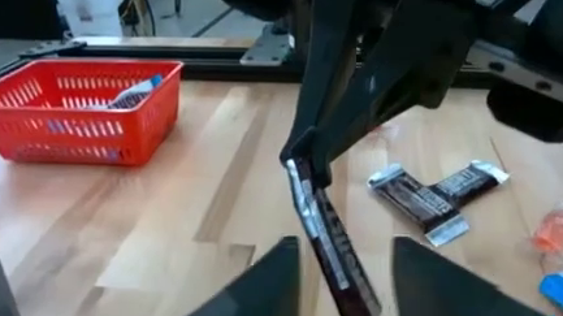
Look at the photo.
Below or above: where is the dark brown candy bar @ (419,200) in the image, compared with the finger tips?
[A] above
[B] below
A
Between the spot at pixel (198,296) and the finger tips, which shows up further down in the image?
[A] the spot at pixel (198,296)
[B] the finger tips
A
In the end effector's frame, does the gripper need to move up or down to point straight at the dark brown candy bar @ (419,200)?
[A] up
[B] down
B
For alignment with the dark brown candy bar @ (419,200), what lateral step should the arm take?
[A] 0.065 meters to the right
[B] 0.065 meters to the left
A
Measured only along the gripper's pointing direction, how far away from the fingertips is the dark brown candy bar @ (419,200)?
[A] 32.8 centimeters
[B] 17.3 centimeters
B
